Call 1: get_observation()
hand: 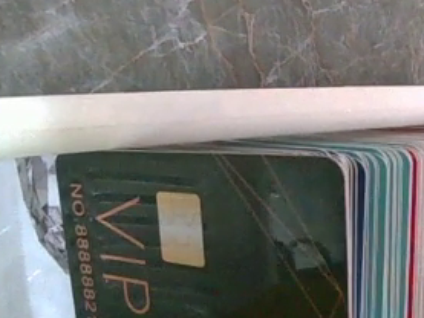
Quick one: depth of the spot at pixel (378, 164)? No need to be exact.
11cm
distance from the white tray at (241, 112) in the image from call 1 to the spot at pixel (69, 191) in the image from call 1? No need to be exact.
3cm
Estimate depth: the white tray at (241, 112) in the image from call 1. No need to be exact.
10cm
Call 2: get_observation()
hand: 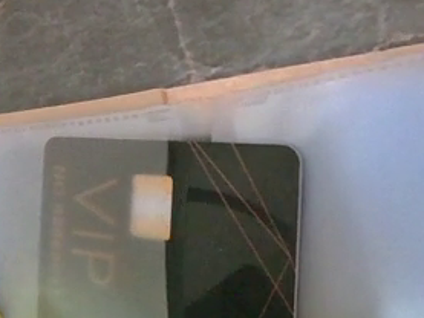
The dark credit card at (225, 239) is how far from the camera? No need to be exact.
10cm
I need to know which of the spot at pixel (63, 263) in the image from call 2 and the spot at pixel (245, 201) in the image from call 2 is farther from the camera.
the spot at pixel (63, 263) in the image from call 2
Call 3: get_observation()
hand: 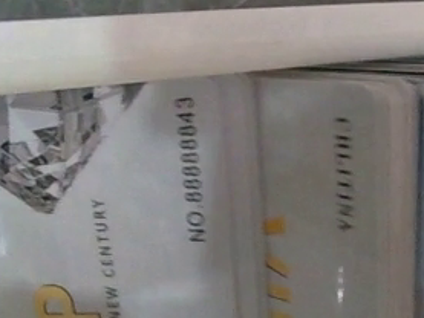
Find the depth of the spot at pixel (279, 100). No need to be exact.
9cm
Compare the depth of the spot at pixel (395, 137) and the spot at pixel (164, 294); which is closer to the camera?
the spot at pixel (395, 137)
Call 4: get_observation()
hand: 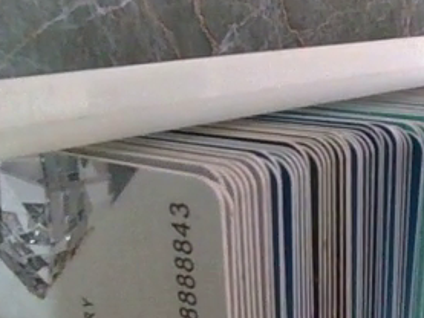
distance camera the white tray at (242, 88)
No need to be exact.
8cm
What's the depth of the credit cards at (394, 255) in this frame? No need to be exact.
8cm
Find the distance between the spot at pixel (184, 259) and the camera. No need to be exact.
7cm
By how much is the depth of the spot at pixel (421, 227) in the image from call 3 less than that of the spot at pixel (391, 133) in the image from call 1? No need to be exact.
4cm
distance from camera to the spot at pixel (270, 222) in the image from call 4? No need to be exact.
7cm
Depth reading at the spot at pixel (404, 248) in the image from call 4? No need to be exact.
9cm
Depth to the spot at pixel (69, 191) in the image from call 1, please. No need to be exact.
10cm
